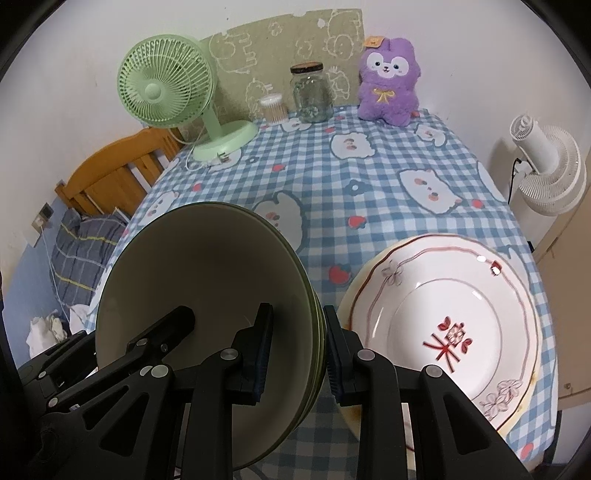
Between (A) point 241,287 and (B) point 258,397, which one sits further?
(A) point 241,287

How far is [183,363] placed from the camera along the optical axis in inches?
5.10

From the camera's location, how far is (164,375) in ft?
0.203

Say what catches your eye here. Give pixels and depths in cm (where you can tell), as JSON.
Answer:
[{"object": "white fan", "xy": [546, 162]}, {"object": "green bowls", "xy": [207, 266], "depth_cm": 13.7}]

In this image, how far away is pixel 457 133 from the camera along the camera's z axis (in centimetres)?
46.7

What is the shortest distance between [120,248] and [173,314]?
349mm

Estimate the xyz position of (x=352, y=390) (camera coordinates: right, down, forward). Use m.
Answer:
(0.020, 0.045, 0.064)

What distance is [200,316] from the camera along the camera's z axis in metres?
0.140

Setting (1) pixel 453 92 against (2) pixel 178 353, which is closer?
(2) pixel 178 353

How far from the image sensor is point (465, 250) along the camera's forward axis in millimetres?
161

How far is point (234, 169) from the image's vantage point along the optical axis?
40.3 centimetres

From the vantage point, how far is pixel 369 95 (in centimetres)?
37.4

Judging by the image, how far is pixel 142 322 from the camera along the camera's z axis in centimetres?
12.0

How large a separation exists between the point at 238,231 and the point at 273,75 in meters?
0.530

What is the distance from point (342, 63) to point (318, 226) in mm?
440

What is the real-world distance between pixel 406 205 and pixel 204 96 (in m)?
0.391

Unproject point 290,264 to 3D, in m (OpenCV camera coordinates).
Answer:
(-0.001, 0.004, 0.098)
